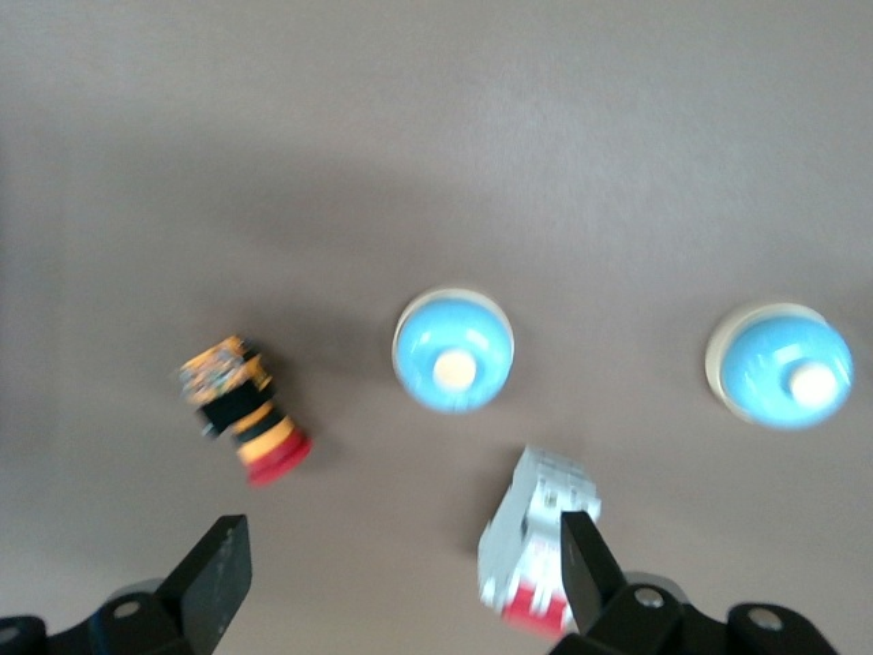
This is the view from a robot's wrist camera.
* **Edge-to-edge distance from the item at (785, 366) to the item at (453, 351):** 10.8 cm
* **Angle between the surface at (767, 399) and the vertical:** 57°
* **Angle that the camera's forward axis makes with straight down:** 16°
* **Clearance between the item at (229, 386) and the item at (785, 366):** 21.9 cm
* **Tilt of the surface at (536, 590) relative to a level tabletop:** 13°
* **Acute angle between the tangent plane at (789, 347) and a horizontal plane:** 38°
